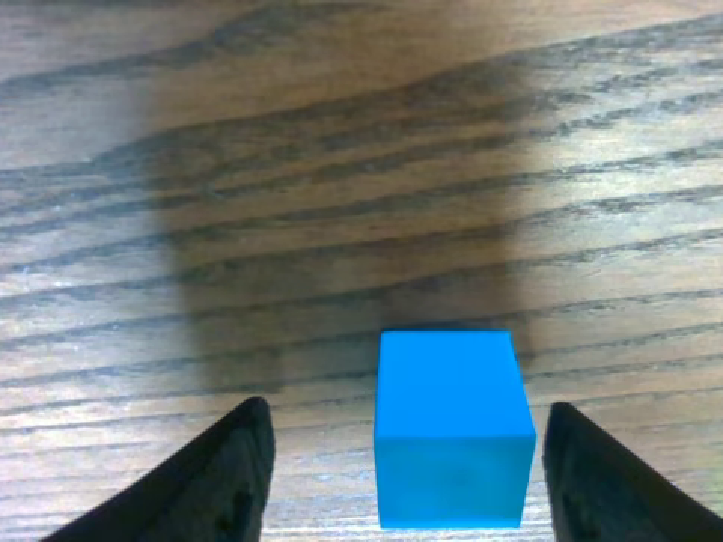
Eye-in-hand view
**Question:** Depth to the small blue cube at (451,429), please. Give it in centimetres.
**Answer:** 7.5 centimeters

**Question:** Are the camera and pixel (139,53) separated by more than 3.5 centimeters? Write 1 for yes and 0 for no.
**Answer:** 1

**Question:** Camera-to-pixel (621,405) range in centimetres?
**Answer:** 10.2 centimeters

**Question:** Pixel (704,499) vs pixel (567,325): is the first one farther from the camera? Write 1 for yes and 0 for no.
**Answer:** 1

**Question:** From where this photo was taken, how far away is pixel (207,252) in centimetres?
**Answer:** 9.1 centimeters

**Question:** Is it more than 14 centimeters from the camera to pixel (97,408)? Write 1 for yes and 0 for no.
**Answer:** 0

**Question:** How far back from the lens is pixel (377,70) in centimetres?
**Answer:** 7.3 centimeters

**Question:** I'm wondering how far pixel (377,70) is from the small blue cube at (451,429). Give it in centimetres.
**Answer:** 5.5 centimeters

